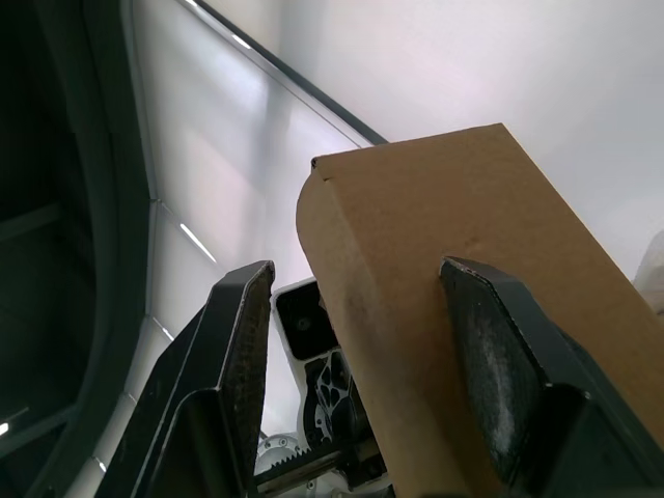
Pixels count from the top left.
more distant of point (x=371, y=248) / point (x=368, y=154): point (x=368, y=154)
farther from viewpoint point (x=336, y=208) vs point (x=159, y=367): point (x=336, y=208)
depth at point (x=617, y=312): 10.5 centimeters
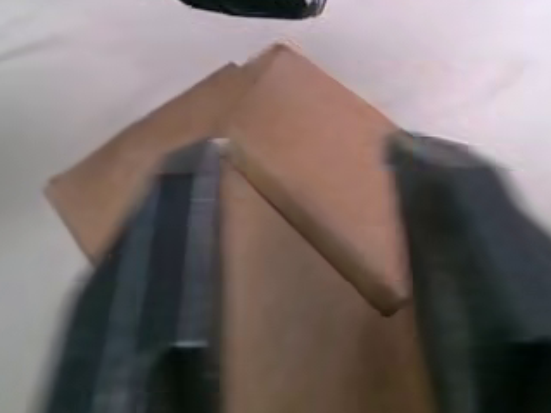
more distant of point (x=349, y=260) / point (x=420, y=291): point (x=349, y=260)
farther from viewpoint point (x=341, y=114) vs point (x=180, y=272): point (x=341, y=114)
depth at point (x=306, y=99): 14.8 centimeters
